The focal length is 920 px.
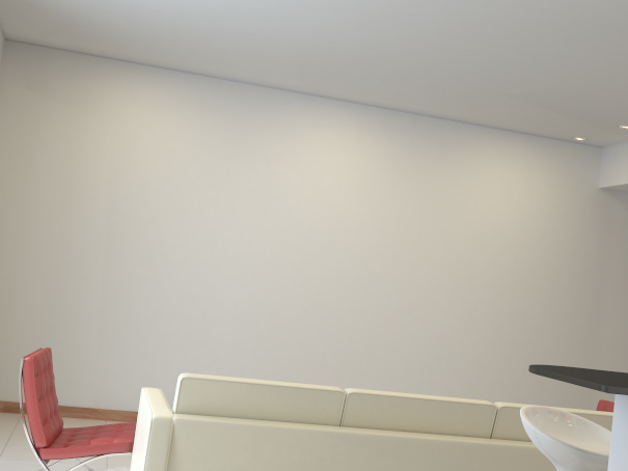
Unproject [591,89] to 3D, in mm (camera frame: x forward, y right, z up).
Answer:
(7134, 2189, 1153)

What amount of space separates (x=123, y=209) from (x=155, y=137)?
707mm

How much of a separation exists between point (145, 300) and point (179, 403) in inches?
166

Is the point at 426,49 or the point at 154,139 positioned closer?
the point at 426,49

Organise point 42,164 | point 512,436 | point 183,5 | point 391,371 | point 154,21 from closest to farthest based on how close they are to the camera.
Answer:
point 512,436 → point 183,5 → point 154,21 → point 42,164 → point 391,371

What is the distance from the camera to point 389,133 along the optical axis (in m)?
8.88

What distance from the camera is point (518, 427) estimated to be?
4569mm

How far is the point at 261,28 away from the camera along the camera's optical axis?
6.68 meters

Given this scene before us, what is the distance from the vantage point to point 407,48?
6667 mm

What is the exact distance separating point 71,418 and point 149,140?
8.31ft

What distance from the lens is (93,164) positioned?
8.27 m

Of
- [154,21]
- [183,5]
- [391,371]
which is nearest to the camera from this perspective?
[183,5]

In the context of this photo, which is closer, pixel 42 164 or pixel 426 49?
pixel 426 49

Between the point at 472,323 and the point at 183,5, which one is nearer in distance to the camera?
the point at 183,5

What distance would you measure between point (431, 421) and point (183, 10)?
355 centimetres

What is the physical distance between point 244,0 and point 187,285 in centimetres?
317

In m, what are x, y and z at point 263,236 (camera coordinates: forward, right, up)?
(8.58, -0.47, 0.00)

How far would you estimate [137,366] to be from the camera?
830 cm

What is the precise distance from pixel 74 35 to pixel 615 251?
5678 millimetres

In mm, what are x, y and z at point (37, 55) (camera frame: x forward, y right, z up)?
(8188, -2411, 1578)

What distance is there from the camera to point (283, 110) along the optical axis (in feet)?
28.4

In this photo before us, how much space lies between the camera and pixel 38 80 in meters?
8.18

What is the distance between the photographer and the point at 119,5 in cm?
660
